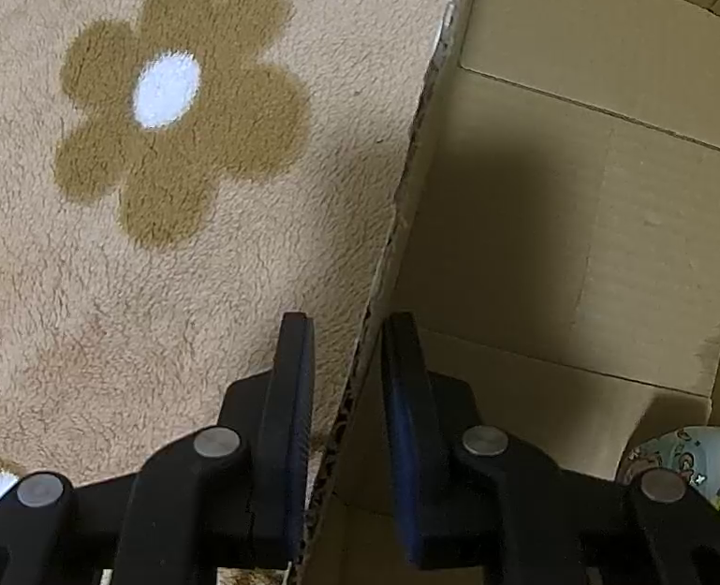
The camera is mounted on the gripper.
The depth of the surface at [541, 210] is 7.8 inches.
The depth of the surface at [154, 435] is 7.8 inches.
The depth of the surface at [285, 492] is 3.1 inches.
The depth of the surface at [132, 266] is 8.1 inches.
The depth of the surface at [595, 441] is 7.6 inches.
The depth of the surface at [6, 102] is 8.5 inches.
